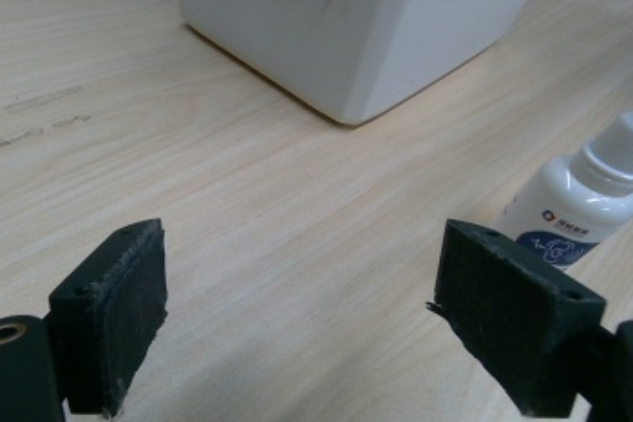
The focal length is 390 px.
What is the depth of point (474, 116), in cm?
24.6
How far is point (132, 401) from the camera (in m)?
0.122
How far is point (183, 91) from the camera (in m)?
0.224
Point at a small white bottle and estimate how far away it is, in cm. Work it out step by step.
Location: (576, 203)
Endpoints: (564, 156), (618, 227)
Apparent size = √((618 − 564)² + (227 − 156)²) = 89 px
Real size ≈ 2.7 cm
Distance from the camera = focal length × real size ÷ apparent size = 390 × 2.7 ÷ 89 = 11.8 cm
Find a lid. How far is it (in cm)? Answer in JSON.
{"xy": [617, 153], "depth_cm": 11.7}
